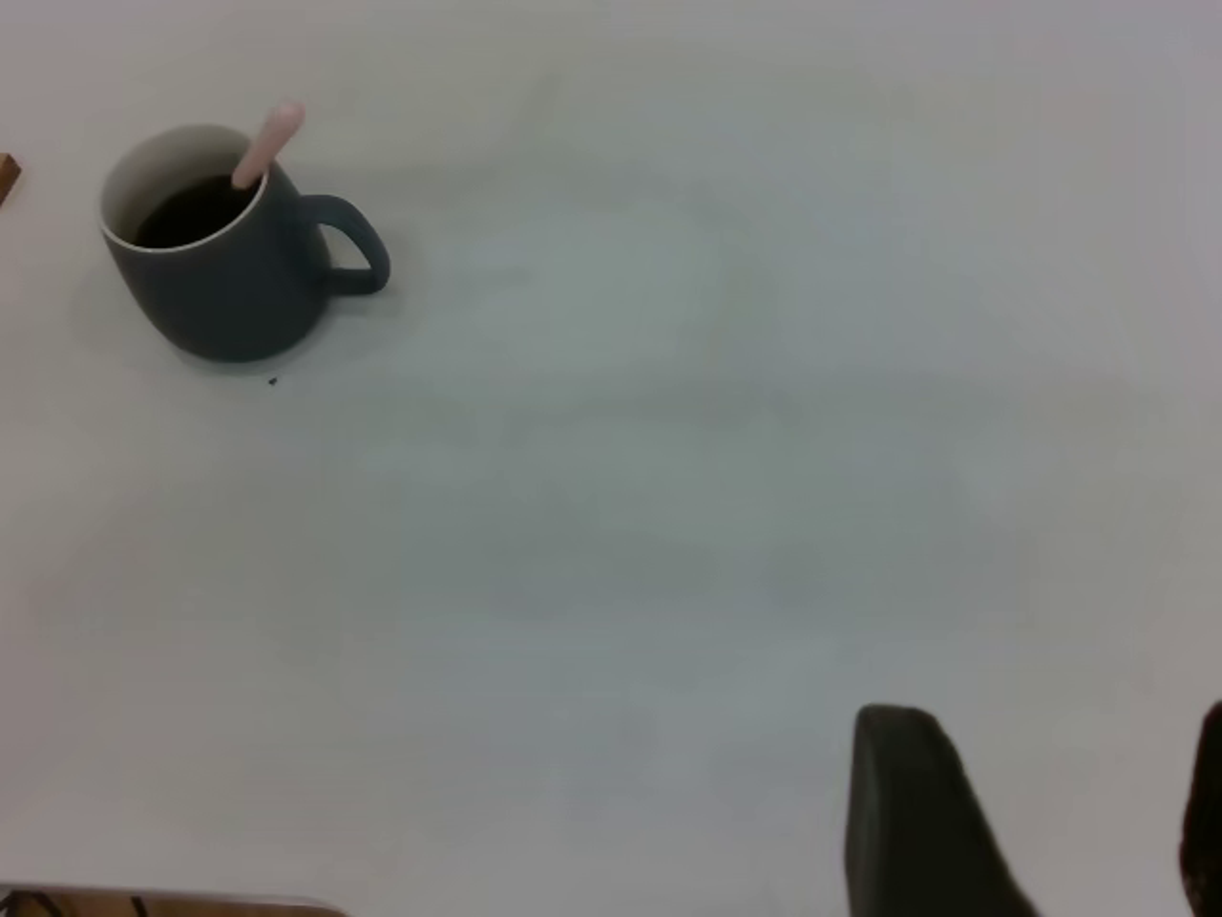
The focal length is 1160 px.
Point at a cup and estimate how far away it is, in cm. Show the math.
Location: (239, 295)
Opposite edges: (134, 297), (296, 193)
Size in pixels = sqrt((296 - 134)^2 + (297 - 193)^2) = 193 px
True size: about 9.2 cm
Distance from the camera = focal length * true size / size in pixels = 1160 * 9.2 / 193 = 55.3 cm
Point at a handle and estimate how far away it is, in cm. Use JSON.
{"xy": [333, 211], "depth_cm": 57.5}
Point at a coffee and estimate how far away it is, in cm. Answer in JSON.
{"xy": [210, 205], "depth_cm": 58.5}
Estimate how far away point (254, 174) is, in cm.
54.3
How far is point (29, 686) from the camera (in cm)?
51.7
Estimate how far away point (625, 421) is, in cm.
56.6
